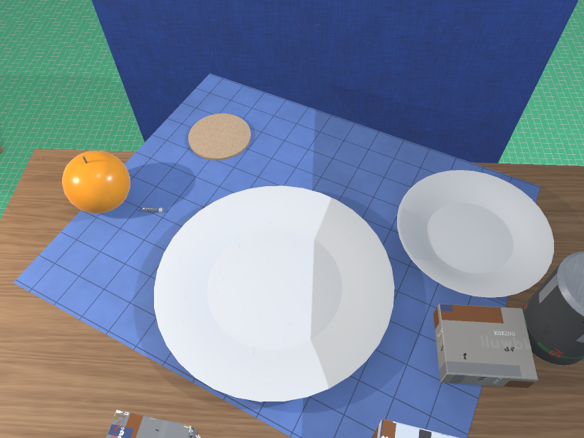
<question>Is the camera more than 10 inches away from the plate at (x=475, y=233)?
A: No B: Yes</question>
<answer>B</answer>
<question>With the surface at (x=483, y=266) as zero, what's the depth of the coaster at (x=219, y=136)?
A: 1.1 inches B: 2.3 inches C: 10.5 inches D: 5.0 inches</question>
<answer>D</answer>
<question>Which one is more in the foreground, the box at (x=483, y=346) or the surface at (x=238, y=174)?
A: the box at (x=483, y=346) B: the surface at (x=238, y=174)</question>
<answer>A</answer>
